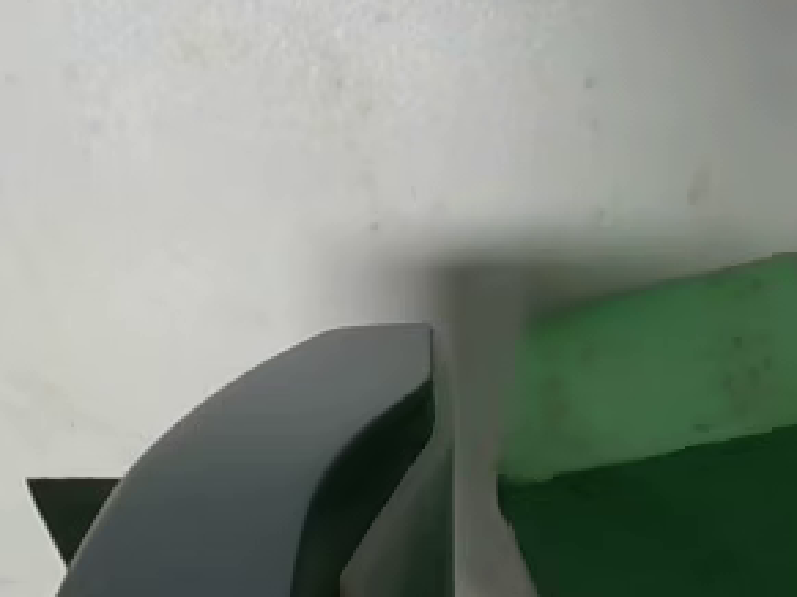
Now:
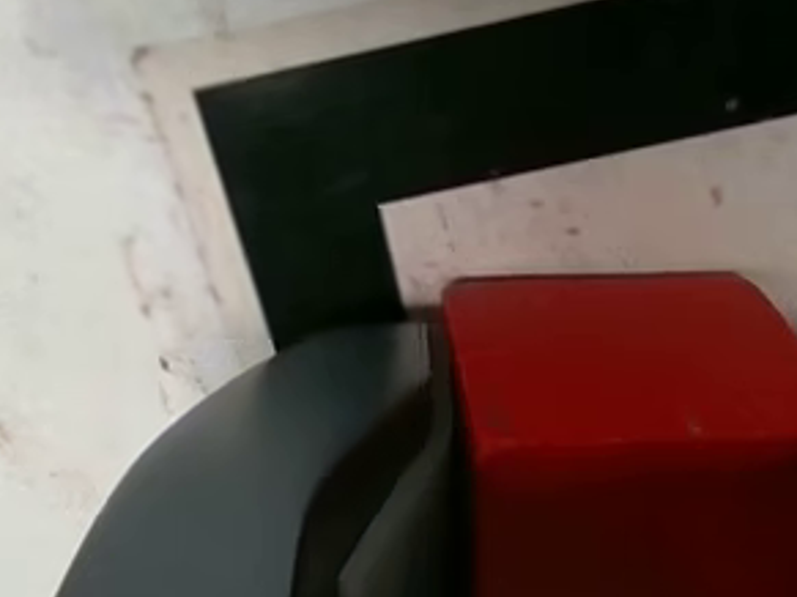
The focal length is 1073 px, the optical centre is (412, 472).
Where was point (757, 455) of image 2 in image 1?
moved
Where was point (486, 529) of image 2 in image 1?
moved
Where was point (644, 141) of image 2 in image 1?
out of view
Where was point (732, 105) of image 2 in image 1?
out of view
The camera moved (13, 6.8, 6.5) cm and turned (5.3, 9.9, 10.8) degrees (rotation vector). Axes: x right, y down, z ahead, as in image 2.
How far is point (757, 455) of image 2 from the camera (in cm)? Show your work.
Same point in image 1: it moved, so can't triangulate
Estimated depth ~ 10.2 cm
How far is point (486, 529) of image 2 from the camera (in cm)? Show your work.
Same point in image 1: it moved, so can't triangulate
Estimated depth ~ 10.4 cm
